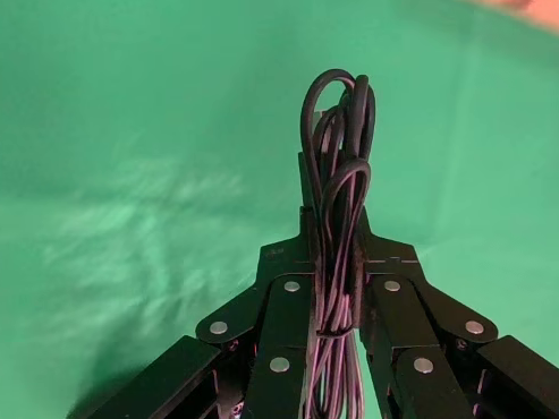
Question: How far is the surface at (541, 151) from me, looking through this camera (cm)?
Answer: 35.6 centimetres

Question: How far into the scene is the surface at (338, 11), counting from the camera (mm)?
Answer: 307 millimetres

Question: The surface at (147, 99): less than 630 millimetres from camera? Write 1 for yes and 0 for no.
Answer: 1

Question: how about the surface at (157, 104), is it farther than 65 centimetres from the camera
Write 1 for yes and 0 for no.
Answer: 0

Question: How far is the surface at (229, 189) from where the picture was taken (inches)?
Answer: 11.9 inches

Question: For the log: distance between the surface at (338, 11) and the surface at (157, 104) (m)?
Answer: 0.125 metres

